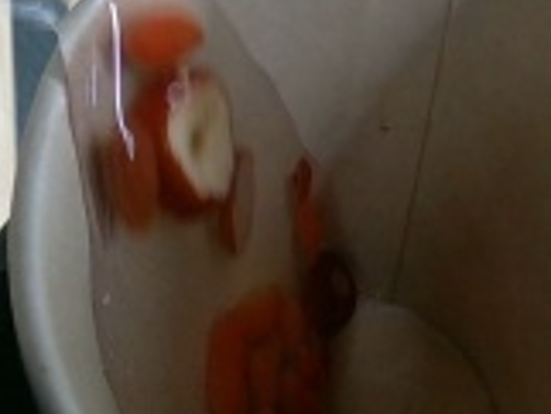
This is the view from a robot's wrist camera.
- the spot at (415,25) z distance from camera: 0.119 meters
- front-most of the spot at (388,268), the spot at (436,124): The spot at (436,124)
- the spot at (518,90) distance to camera: 0.114 meters
- camera range to the spot at (104,155): 0.091 meters
- the spot at (8,398) camera distance: 0.079 meters
- camera-to-spot at (1,83) distance: 0.469 meters
- measured distance the spot at (436,124) to the spot at (1,83): 0.397 meters
